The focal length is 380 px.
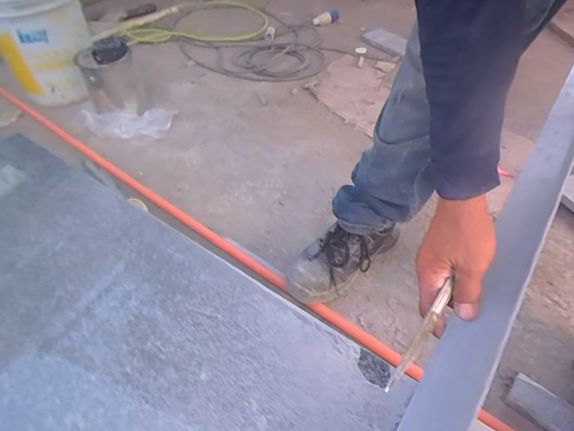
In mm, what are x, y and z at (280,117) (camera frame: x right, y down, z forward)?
(-20, -306, 1196)

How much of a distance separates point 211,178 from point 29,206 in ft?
1.593

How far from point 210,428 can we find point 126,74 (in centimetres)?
106.4

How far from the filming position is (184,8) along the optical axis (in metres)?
1.835

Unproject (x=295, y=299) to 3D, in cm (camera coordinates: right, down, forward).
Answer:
(1.5, 15.7, 71.9)

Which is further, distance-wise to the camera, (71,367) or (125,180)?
(125,180)

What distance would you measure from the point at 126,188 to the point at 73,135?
275 millimetres

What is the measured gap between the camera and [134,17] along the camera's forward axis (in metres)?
1.792

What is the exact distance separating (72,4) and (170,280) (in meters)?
1.153

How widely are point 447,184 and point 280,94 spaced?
99.6 cm

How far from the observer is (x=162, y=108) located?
1221mm

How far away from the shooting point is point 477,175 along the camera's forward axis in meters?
0.382

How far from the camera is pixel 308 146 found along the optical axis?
1.099 metres

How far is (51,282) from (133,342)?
155mm

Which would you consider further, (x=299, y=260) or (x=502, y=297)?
(x=299, y=260)

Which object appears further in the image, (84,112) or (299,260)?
(84,112)

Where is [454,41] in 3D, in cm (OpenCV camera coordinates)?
(14.6, -15.2, 33.4)

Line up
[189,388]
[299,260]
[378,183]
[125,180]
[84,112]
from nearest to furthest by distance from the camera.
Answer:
[189,388]
[378,183]
[299,260]
[125,180]
[84,112]

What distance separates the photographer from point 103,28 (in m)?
1.560

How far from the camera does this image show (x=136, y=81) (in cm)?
119.1

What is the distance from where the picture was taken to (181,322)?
445 millimetres

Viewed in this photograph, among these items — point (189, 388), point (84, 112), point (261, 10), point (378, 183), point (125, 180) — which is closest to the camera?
point (189, 388)

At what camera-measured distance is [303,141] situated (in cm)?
111.9
